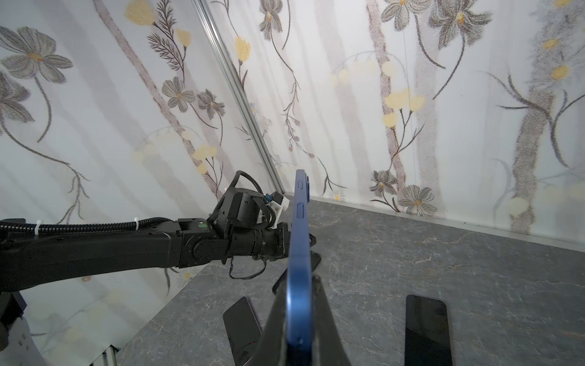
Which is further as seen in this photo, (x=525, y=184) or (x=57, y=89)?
(x=57, y=89)

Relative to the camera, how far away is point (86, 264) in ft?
0.86

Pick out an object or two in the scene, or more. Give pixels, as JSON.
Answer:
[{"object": "blue phone", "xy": [299, 237]}]

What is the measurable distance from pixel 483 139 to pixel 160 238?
65.1 cm

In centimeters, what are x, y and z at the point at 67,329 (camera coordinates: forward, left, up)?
(52.9, 59.6, -36.8)

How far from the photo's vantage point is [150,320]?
0.62 meters

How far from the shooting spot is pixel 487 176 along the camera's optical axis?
48.0 centimetres

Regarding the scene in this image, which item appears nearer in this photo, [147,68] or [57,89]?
[57,89]

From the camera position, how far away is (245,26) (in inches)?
26.10

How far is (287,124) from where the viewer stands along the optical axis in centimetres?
78.2

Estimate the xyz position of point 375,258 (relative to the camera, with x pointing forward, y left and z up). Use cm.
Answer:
(53.7, -19.6, -20.2)

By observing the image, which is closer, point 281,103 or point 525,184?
point 525,184

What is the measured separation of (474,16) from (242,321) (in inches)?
30.41

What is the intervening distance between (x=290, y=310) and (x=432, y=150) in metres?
0.58

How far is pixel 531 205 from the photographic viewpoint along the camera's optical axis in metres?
0.46

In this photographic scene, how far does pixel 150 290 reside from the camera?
2.150 feet

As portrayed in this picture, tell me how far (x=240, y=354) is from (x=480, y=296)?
0.50 metres

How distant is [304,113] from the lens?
71.0 cm
